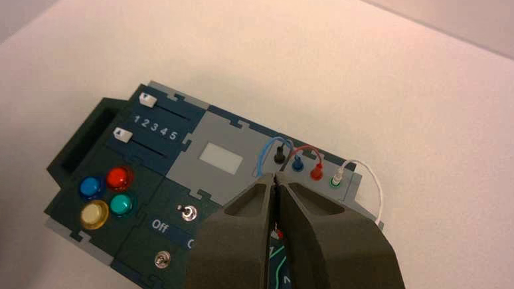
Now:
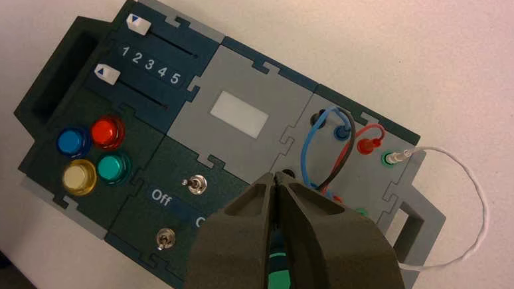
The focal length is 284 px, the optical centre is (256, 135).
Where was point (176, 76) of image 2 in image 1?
[174, 134]
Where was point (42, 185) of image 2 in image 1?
[62, 224]
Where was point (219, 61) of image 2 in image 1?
[206, 122]
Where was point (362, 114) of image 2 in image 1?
[312, 151]
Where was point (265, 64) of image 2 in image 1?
[239, 121]
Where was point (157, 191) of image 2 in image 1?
[157, 221]
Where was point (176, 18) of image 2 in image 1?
[174, 94]
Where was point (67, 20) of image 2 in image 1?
[89, 104]
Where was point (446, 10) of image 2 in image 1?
[374, 81]
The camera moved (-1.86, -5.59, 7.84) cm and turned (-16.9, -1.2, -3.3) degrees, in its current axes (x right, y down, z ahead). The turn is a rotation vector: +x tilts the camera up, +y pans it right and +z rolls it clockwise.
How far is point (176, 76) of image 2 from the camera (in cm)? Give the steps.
Same point in image 1: (174, 134)
Lens distortion: small
Corrected for the turn = (174, 134) rotated by (16.9, 1.2, 3.3) degrees = (179, 43)
Disparity in y = 43 - 76 = -33 px
Pixels from centre = 43 - 135 = -92 px
Depth = (focal length · move down - pixels from centre · move ahead) / disparity = (284 · (-5.59) - (-92) · 7.84) / (-33) = (-1587.56 - (-721.28)) / (-33) = -866.28 / (-33) = 26.3 cm
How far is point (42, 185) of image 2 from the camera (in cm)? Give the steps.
Same point in image 1: (62, 224)
Lens distortion: small
Corrected for the turn = (62, 224) rotated by (16.9, 1.2, 3.3) degrees = (76, 127)
Disparity in y = 127 - 185 = -58 px
Pixels from centre = 127 - 135 = -8 px
Depth = (focal length · move down - pixels from centre · move ahead) / disparity = (284 · (-5.59) - (-8) · 7.84) / (-58) = (-1587.56 - (-62.72)) / (-58) = -1524.84 / (-58) = 26.3 cm
